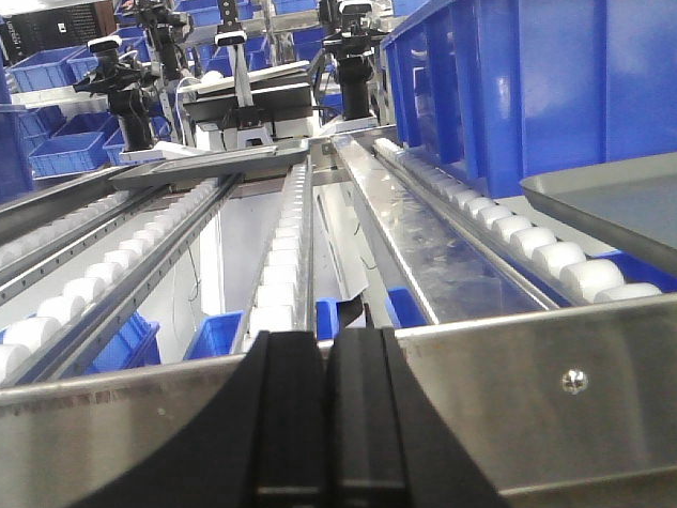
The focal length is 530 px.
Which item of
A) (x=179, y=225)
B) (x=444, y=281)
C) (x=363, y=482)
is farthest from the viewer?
(x=179, y=225)

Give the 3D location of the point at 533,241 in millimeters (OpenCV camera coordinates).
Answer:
(123, -8, 338)

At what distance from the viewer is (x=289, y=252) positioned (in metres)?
0.378

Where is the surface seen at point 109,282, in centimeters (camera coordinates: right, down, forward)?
(-17.5, 2.2, 40.3)

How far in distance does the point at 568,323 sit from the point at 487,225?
0.225 meters

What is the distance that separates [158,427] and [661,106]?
421 millimetres

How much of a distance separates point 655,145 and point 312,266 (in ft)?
0.932

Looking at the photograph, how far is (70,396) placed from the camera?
7.11 inches

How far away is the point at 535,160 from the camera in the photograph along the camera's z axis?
41.8cm

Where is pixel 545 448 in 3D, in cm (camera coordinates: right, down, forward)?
(7.4, 6.9, 19.5)

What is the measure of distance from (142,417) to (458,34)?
0.387 meters

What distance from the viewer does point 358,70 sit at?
1.352 m

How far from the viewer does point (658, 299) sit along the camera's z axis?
0.614 feet

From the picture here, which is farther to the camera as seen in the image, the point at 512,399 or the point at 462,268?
the point at 462,268

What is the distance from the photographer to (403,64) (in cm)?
75.2

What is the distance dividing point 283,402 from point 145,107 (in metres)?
1.424

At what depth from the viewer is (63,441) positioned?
7.18 inches

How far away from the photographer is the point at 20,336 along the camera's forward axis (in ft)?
0.980

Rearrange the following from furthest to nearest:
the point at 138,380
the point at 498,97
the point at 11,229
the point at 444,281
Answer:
the point at 11,229
the point at 498,97
the point at 444,281
the point at 138,380

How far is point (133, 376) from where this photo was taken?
0.180 meters

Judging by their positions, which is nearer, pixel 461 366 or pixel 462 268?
pixel 461 366

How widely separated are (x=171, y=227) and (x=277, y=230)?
18.4 cm
